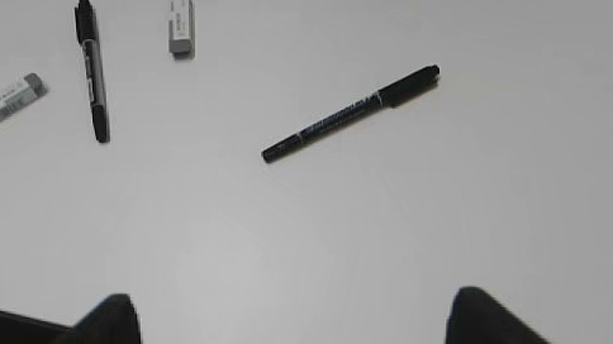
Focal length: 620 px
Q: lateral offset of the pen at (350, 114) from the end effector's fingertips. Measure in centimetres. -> Right: 4.3 centimetres
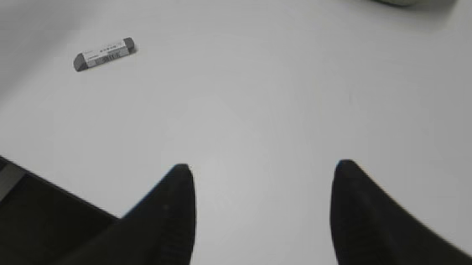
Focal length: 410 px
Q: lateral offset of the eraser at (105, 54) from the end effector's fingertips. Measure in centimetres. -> Left: 16.4 centimetres
